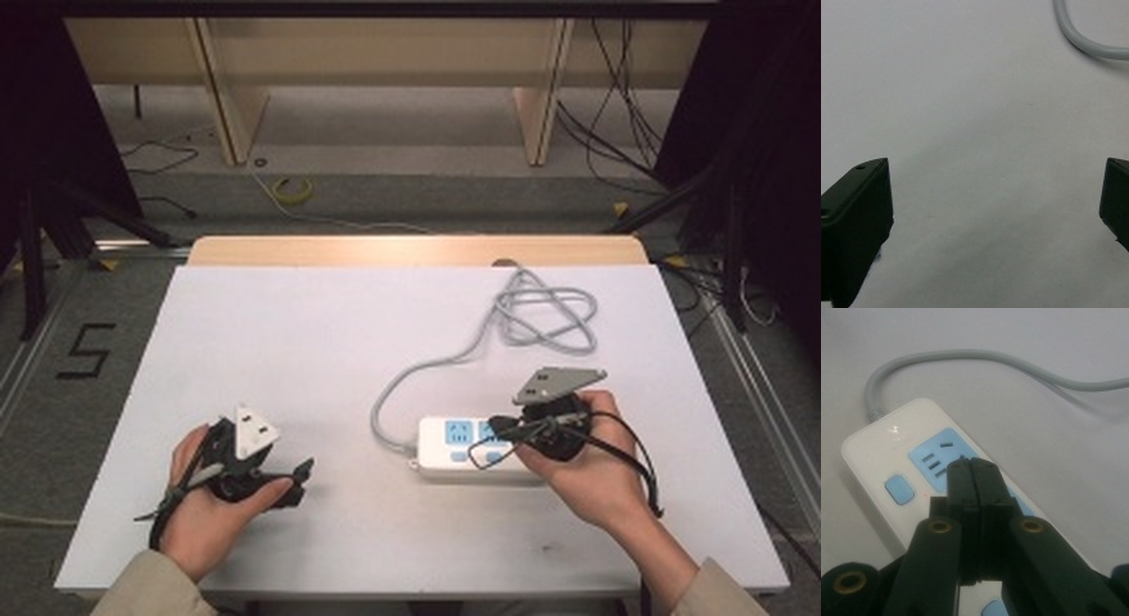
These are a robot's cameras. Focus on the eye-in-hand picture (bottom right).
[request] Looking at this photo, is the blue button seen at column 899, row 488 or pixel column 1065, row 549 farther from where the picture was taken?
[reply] The blue button seen at column 899, row 488 sits farther back.
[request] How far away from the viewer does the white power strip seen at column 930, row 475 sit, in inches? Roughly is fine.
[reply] Close to 6 in.
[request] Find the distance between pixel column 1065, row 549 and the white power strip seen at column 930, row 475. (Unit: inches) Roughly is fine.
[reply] Estimated: 4 in.
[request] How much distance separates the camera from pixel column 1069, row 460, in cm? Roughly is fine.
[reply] Roughly 21 cm.
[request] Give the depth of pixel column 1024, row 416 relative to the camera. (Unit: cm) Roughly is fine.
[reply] Pixel column 1024, row 416 sits about 22 cm away.
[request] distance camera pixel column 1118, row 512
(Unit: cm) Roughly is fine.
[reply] 20 cm or so.
